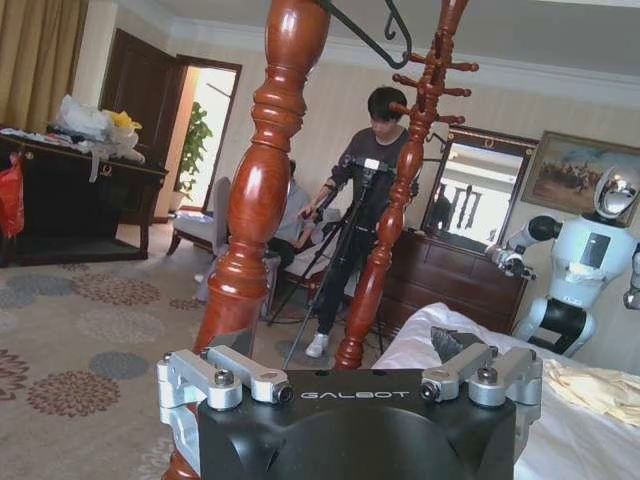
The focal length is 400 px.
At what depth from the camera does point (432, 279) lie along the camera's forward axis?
3.196 meters

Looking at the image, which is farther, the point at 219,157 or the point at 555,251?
the point at 219,157

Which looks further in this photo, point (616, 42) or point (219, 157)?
point (219, 157)

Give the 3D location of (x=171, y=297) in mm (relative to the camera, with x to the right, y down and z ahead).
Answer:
(-1048, 363, 2740)

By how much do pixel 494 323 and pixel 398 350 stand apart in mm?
2254

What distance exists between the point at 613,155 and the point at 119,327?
372.8cm

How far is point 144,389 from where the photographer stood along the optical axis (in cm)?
163.1

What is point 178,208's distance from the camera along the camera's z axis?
221.11 inches

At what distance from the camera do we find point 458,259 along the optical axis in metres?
3.110

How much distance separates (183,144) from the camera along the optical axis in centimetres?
520.2

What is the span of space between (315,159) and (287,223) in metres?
0.979

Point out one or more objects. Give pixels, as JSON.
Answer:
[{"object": "thin black clothes hanger", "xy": [388, 33]}]

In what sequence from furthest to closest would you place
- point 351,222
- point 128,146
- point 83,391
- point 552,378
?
point 128,146 > point 351,222 > point 83,391 > point 552,378

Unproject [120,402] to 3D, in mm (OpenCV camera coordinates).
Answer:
(-778, 607, 1511)

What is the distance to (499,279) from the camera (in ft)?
9.852

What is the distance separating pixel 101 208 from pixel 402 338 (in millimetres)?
3030

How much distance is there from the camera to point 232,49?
4382 mm

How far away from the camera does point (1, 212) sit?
2.315 meters
